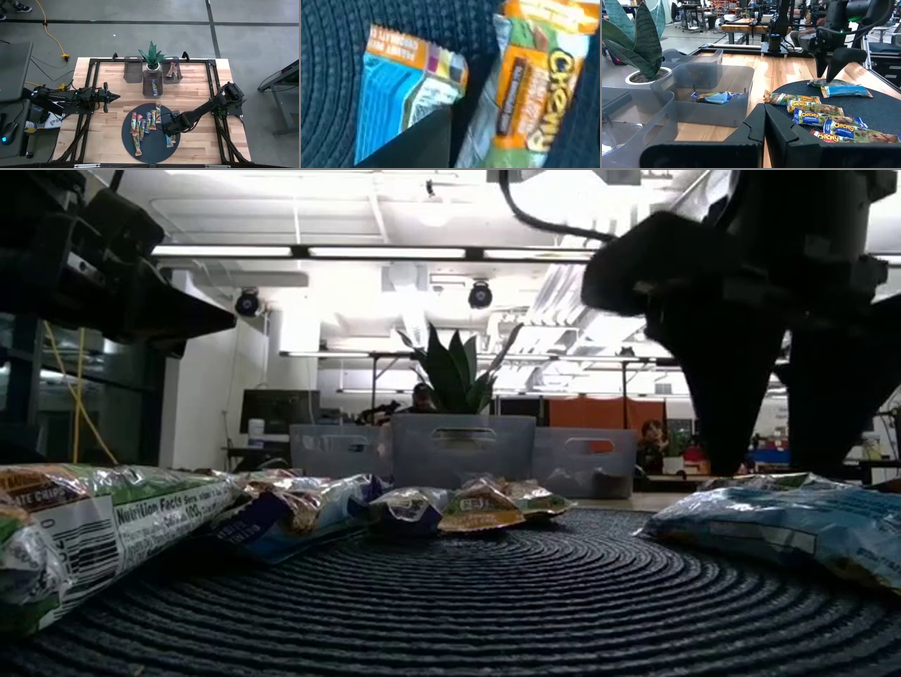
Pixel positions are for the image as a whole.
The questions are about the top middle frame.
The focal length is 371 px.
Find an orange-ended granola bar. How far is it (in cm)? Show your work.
Location: (525, 110)
Opposite edges: (472, 119), (554, 141)
Apparent size = √((554 − 472)² + (141 − 119)²) = 85 px
Physical size ≈ 2.6 cm
Depth = focal length × physical size ÷ apparent size = 371 × 2.6 ÷ 85 = 11.3 cm
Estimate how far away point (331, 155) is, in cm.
15.2
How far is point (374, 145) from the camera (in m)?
0.127
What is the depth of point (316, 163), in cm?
15.4
